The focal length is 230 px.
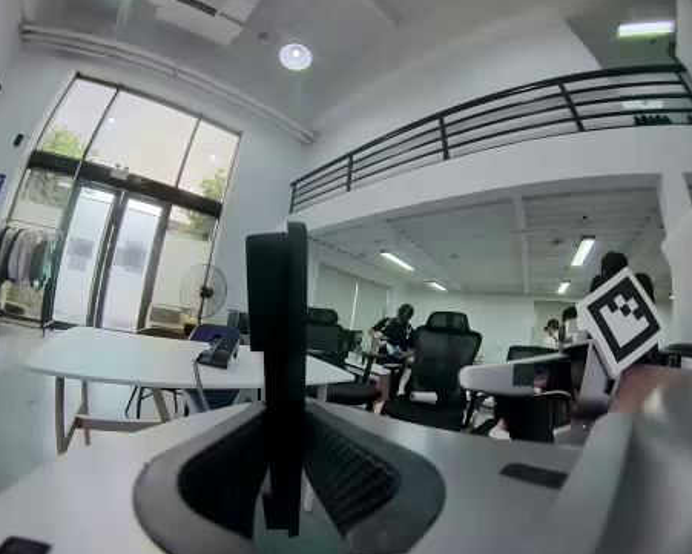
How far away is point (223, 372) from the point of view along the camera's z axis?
2.150 feet

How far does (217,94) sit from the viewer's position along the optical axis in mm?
3294

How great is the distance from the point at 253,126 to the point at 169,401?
5191 millimetres

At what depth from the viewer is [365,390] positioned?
179.5 centimetres

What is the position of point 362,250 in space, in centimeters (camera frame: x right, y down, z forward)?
(38.8, -59.1, 535.3)

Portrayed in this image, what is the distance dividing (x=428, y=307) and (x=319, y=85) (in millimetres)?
6036

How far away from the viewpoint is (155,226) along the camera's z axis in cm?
295.2

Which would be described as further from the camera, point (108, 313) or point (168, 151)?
point (168, 151)

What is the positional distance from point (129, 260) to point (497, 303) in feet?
25.770

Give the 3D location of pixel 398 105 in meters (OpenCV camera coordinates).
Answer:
(0.965, -2.753, 3.403)

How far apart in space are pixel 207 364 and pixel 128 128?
469.1cm

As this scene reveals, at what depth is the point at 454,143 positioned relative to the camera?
8.585 ft

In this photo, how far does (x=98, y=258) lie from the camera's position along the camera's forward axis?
7.324ft

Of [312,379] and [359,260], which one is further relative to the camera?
[359,260]

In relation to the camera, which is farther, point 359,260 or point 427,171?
point 359,260

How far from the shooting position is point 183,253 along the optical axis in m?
3.315

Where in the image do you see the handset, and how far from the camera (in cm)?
[217,353], 71.6 cm

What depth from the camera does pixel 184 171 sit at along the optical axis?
10.953 feet
